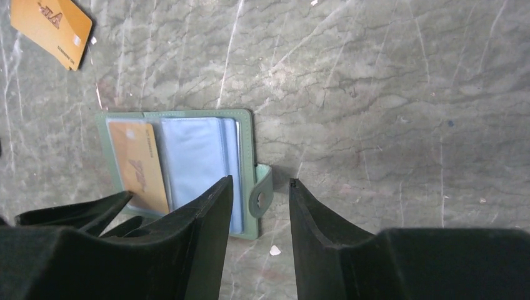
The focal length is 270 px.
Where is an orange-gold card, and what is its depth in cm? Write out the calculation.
Location: (131, 134)
Edge pixels: (129, 122), (146, 209)
Size in the image = √((146 − 129)² + (209 − 122)²) = 89 px
Physical size ≈ 8.5 cm
Distance from the camera = focal length × physical size ÷ size in the image = 270 × 8.5 ÷ 89 = 25.8 cm
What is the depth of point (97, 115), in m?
0.26
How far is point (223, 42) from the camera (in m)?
0.19
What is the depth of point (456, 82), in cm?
14.6
